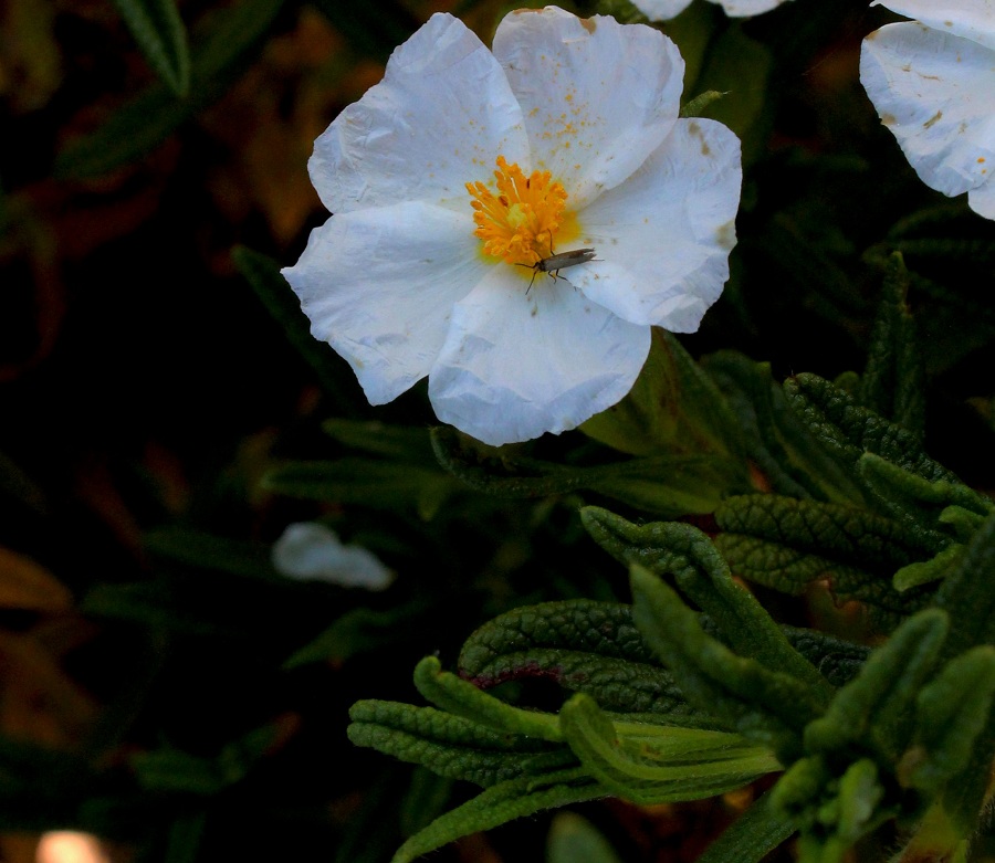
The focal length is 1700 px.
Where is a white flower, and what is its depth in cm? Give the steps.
Location: (509, 209)
Edge pixels: (346, 358), (681, 86)
Apparent size = √((681 − 346)² + (358 − 86)²) = 432 px
Actual size ≈ 3.0 cm
Depth = focal length × actual size ÷ apparent size = 1700 × 3.0 ÷ 432 = 11.8 cm
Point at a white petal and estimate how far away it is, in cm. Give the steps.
Location: (533, 360)
Edge pixels: (429, 380), (648, 338)
Apparent size = √((648 − 429)² + (380 − 338)²) = 223 px
Actual size ≈ 1.5 cm
Depth = focal length × actual size ÷ apparent size = 1700 × 1.5 ÷ 223 = 11.4 cm
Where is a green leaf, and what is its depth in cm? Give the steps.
Location: (605, 480)
Edge pixels: (439, 462), (742, 488)
Apparent size = √((742 − 439)² + (488 − 462)²) = 304 px
Actual size ≈ 2.3 cm
Depth = focal length × actual size ÷ apparent size = 1700 × 2.3 ÷ 304 = 12.9 cm
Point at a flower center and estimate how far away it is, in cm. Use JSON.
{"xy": [519, 213], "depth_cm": 12.0}
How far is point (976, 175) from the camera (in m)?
0.113
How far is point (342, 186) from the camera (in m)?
0.120
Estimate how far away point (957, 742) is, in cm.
9.4
